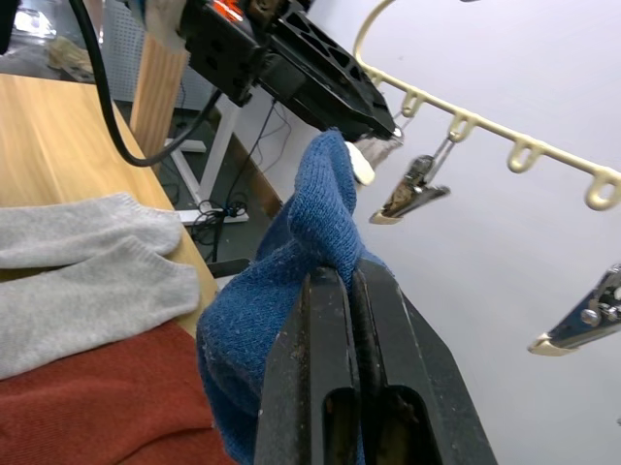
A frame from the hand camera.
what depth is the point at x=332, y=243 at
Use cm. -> Close to 9.4 cm.
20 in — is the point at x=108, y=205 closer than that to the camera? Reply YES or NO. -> YES.
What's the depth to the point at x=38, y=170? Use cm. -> Its depth is about 37.2 cm.
